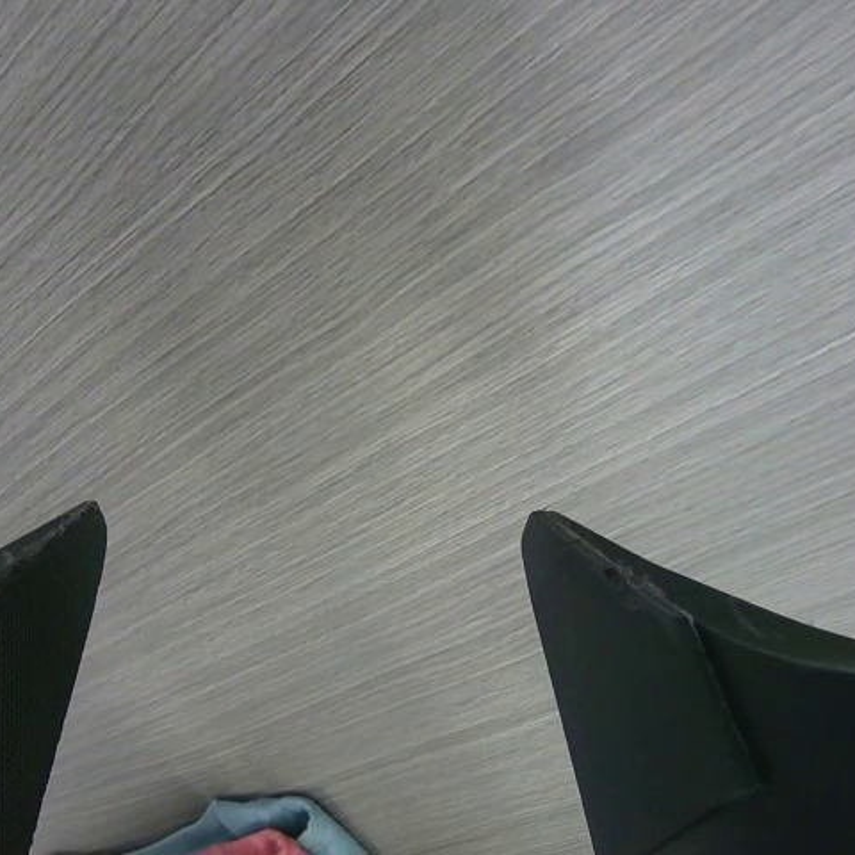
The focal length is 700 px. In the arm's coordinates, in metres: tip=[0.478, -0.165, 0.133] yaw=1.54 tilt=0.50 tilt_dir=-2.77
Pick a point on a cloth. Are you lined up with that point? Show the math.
Cloth: pixel (293, 814)
Where the gripper would land: (390, 353)
Offset right in the picture ≈ -0.044 m
Offset up in the picture ≈ -0.258 m
Picture right, in the arm's axes = (cos(yaw), sin(yaw)) = (cos(1.54), sin(1.54)) = (0.031, 1.000)
Picture up, in the arm's axes = (-sin(yaw), cos(yaw)) = (-1.000, 0.031)
Move = offset right × picture right + offset up × picture up = -0.044 × (0.031, 1.000) + (-0.258) × (-1.000, 0.031) = (0.257, -0.052) m
New position = tip + move = (0.478, -0.165) + (0.257, -0.052) = (0.735, -0.217) m
Distance to move = √(0.257² + (-0.052)²) = 0.262 m
Lined up (within 0.02 m)? 0.262 ≥ 0.02, so no
